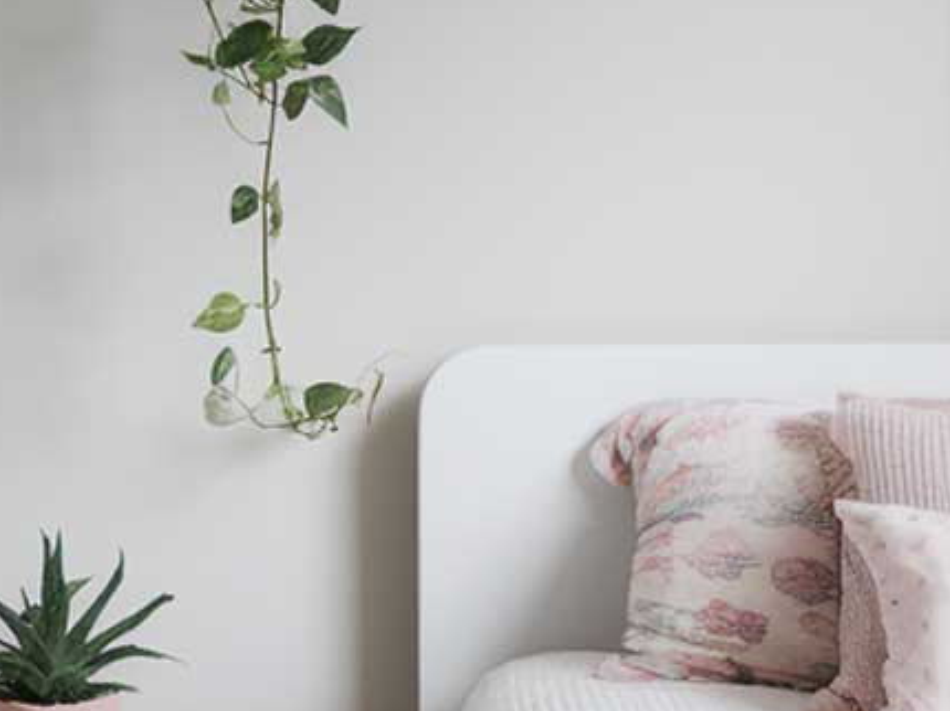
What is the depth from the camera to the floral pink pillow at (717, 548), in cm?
249.4
